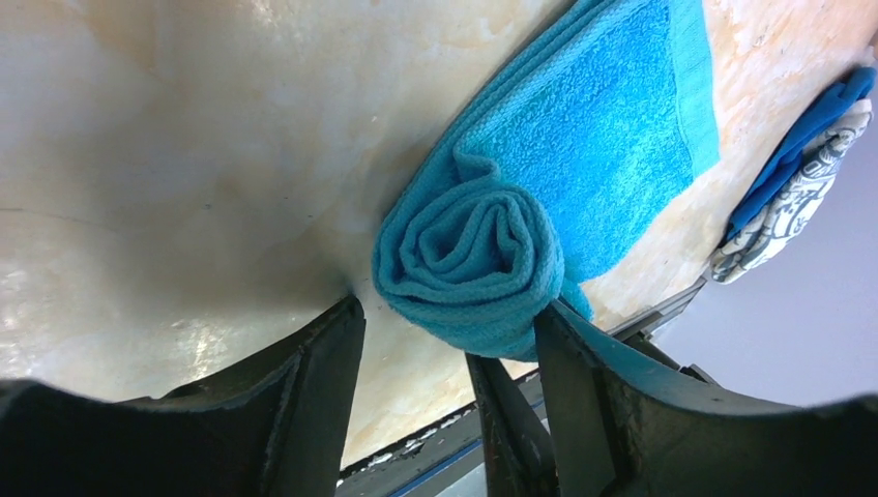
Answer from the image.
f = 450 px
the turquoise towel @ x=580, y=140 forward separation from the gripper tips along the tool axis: 5 cm
